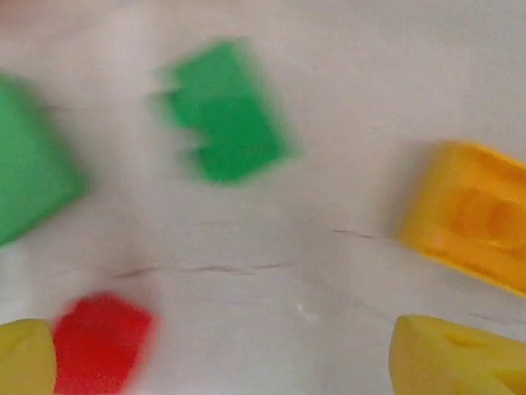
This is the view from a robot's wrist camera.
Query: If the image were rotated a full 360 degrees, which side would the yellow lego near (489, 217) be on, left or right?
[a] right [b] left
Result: a
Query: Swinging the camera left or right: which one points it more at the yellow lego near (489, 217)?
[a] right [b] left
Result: a
